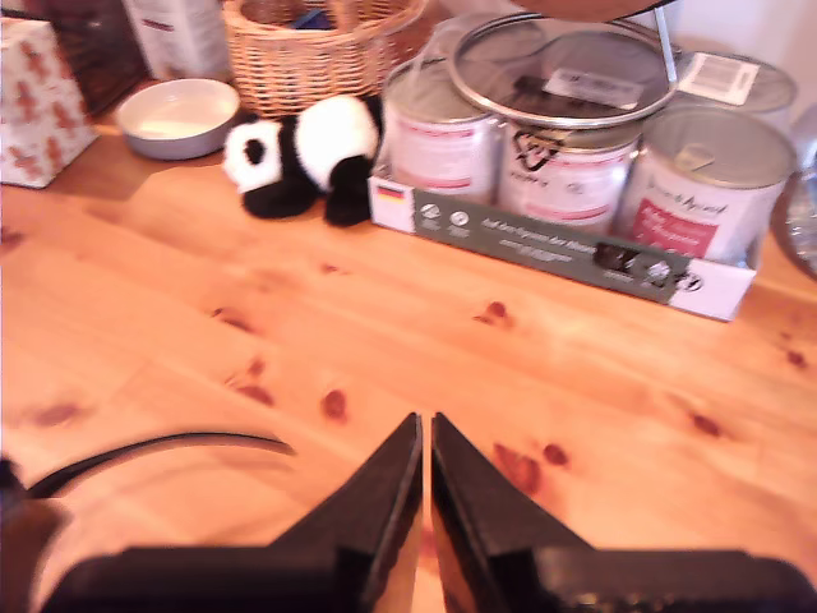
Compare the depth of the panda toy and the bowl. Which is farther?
The bowl.
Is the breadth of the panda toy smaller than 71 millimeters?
No.
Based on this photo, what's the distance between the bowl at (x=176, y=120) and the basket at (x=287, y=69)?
Approximately 155 millimeters.
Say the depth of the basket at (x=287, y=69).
Approximately 553 millimeters.
